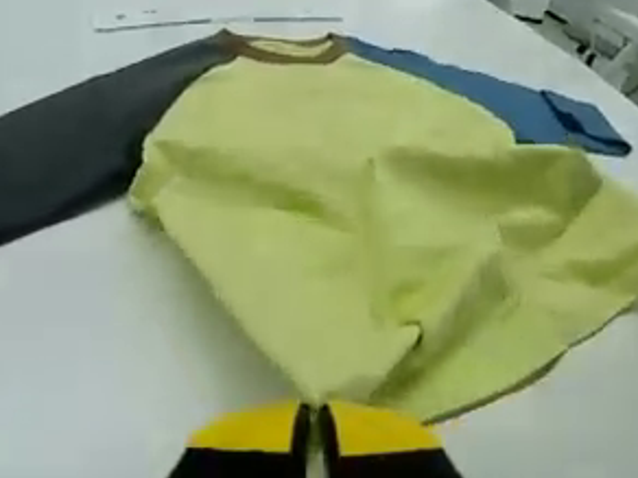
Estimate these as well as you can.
what is distance of the surface at (575, 444) to the camera
[centimetres] 19.3 cm
The surface at (31, 365) — depth in centimetres? 17.0 cm
distance from camera to the surface at (604, 199) in centimetres? 29.2 cm
